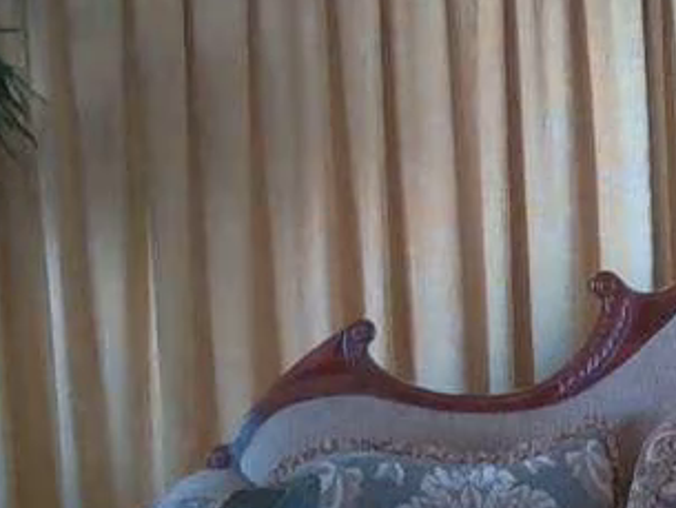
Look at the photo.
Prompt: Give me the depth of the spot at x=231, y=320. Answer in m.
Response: 2.531 m.

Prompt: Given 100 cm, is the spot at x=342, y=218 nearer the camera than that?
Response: nope

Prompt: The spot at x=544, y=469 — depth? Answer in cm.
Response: Depth: 167.6 cm.

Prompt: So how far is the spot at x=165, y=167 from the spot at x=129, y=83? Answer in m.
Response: Roughly 0.247 m.

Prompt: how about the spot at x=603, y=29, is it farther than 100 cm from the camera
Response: yep

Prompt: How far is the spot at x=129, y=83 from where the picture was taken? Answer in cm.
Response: Maybe 253.1 cm.

